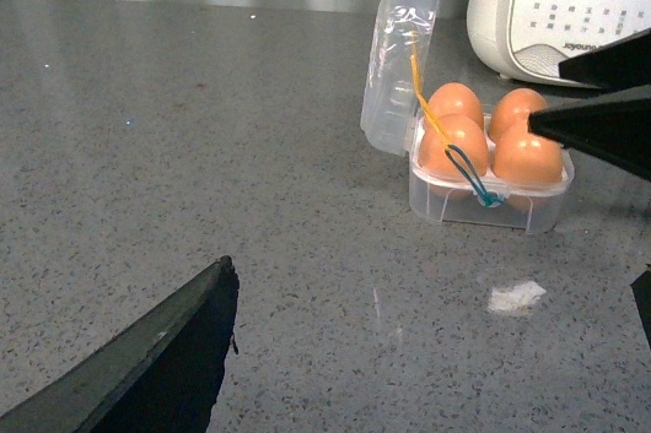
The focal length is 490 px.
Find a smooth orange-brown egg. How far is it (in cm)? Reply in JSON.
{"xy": [522, 101], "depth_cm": 32.9}
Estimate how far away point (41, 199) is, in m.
0.315
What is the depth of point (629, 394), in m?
0.215
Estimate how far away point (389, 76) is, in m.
0.261
